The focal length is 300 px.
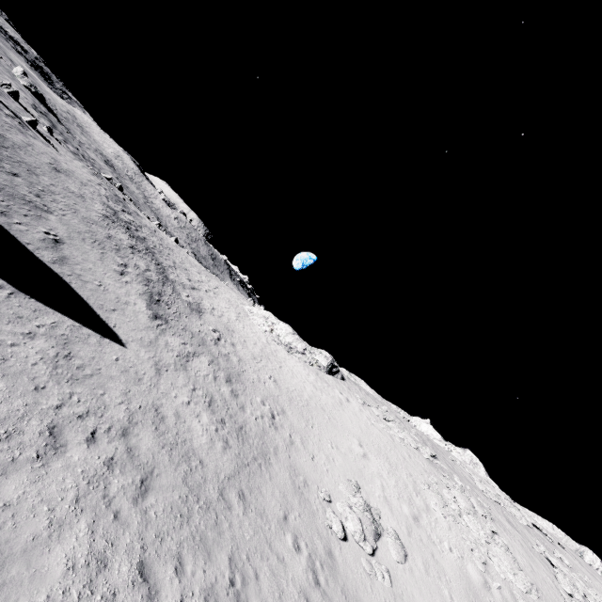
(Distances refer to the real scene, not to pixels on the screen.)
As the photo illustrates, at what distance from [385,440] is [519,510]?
18.9 meters

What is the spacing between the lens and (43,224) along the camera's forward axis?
1545cm

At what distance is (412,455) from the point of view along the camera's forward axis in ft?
89.5

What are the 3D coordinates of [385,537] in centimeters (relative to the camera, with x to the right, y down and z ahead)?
(441, 1238, 1576)

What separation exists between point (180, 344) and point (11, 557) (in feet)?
41.5

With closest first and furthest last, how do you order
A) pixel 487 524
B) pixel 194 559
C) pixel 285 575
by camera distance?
pixel 194 559, pixel 285 575, pixel 487 524

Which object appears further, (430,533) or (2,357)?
(430,533)

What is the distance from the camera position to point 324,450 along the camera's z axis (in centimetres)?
1959

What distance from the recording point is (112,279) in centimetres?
1709

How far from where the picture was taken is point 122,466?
859cm

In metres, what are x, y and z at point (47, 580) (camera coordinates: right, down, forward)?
(-4.57, 5.05, 5.43)

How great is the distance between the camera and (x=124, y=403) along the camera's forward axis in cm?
1066

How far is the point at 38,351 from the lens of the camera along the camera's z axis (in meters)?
9.40

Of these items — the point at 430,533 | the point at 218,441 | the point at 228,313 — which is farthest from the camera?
the point at 228,313

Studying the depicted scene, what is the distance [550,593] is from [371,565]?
17.5 meters

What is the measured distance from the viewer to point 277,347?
3391 cm

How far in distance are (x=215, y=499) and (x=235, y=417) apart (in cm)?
559

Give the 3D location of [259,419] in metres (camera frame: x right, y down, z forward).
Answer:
(-2.43, 6.86, 17.50)

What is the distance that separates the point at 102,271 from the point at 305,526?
16422mm

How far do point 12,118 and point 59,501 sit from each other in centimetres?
3057

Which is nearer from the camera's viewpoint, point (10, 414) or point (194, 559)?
point (10, 414)

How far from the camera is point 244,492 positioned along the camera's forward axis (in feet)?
38.4

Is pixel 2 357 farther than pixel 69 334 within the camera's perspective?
No
